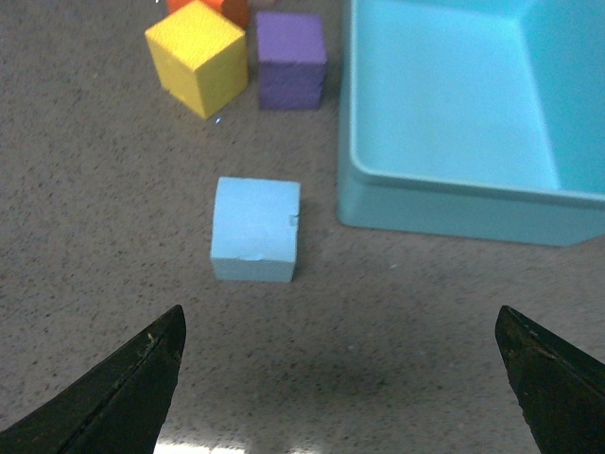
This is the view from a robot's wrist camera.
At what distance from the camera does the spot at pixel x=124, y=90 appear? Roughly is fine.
About 353mm

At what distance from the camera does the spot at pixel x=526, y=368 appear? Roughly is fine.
About 88mm

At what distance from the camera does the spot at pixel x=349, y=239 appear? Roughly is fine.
About 313mm

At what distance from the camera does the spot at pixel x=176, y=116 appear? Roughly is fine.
About 346mm

